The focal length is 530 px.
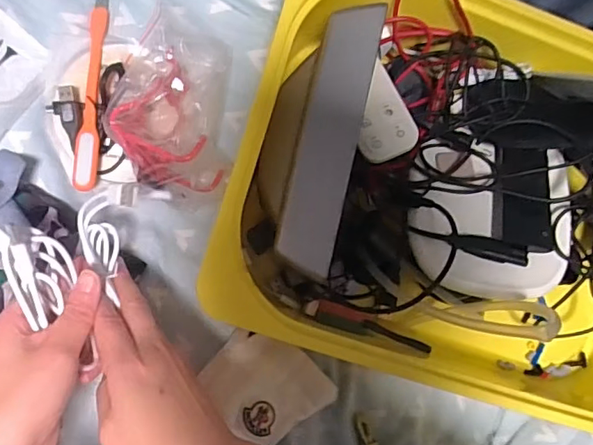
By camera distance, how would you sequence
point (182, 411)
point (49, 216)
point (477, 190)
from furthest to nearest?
point (477, 190)
point (49, 216)
point (182, 411)

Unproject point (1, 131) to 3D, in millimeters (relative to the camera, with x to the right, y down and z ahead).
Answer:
(-242, -74, 420)

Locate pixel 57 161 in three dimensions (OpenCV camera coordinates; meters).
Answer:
(-0.199, -0.051, 0.428)

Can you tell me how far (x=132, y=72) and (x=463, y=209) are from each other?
0.926ft

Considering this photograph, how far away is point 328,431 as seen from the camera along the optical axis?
466mm

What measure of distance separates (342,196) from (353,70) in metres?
0.09

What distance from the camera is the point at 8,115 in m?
0.42

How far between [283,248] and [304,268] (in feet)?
0.07

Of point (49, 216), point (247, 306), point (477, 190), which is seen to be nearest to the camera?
point (247, 306)

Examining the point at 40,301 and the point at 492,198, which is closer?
the point at 40,301

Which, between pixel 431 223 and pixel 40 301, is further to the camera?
pixel 431 223

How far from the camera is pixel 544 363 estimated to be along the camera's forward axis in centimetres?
52.5

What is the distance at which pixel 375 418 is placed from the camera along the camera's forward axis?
47.2cm

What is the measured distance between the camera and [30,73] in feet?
1.41

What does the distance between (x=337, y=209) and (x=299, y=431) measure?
21.1cm

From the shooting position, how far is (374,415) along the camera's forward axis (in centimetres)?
47.2

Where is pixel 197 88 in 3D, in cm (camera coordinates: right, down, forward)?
(-8.6, -11.5, 45.3)

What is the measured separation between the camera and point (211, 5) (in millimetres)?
446

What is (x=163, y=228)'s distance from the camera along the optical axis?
440 millimetres

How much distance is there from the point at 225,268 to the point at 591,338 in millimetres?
392

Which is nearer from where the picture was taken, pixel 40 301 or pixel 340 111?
pixel 40 301

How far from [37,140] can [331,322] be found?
0.28 meters

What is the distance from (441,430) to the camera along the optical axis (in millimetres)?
487
